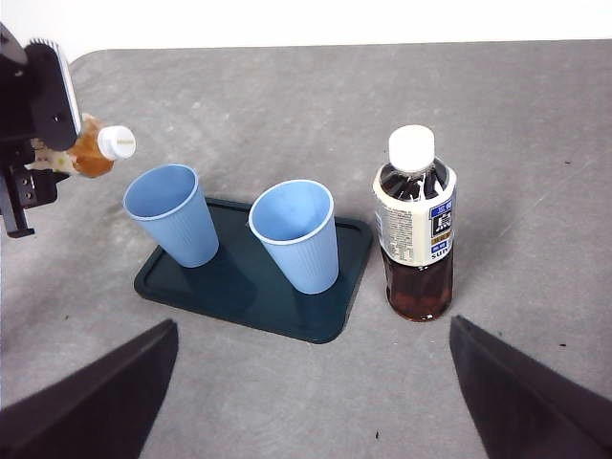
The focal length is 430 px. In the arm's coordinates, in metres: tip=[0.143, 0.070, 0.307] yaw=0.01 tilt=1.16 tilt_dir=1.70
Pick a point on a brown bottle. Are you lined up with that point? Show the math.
Brown bottle: pixel (414, 224)
Going straight down, the gripper lands: below the picture
Gap right in the picture ≈ 0.042 m
Gap up in the picture ≈ 0.160 m
Picture right, in the arm's axes = (cos(yaw), sin(yaw)) = (cos(0.01), sin(0.01)) = (1.000, 0.010)
Picture up, in the arm's axes = (-sin(yaw), cos(yaw)) = (-0.010, 1.000)
Move = gap right × picture right + gap up × picture up = 0.042 × (1.000, 0.010) + 0.160 × (-0.010, 1.000) = (0.040, 0.160) m
New position = tip + move = (0.143, 0.070) + (0.040, 0.160) = (0.183, 0.230) m
Distance to move = √(0.040² + 0.160²) = 0.165 m
Lined up (within 0.02 m)? 0.165 ≥ 0.02, so no
